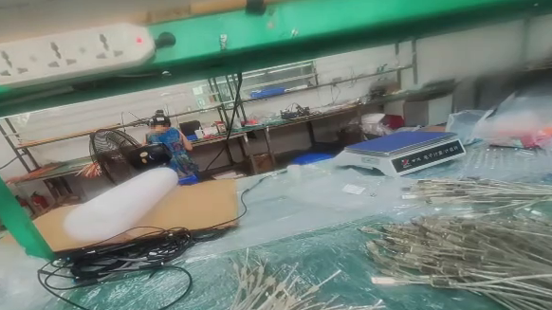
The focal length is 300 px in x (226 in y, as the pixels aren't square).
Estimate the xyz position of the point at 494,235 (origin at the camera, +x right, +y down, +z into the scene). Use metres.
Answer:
(0.336, 0.174, 0.527)

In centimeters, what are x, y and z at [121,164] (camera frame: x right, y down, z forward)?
(-72.1, 5.3, 127.6)

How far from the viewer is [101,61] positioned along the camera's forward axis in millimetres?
312

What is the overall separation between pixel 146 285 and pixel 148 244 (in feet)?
0.57

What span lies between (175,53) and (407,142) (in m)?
0.92

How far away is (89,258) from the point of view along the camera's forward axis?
60.7cm

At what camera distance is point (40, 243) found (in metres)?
0.61

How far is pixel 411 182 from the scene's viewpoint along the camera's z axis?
92.8 centimetres

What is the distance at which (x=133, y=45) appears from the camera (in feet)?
1.04

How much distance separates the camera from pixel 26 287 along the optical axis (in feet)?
1.52

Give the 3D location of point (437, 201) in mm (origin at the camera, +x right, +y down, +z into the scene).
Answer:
(368, 151, 774)

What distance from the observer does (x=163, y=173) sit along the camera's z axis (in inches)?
44.25

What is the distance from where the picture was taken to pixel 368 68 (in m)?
4.15

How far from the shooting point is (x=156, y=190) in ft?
3.27
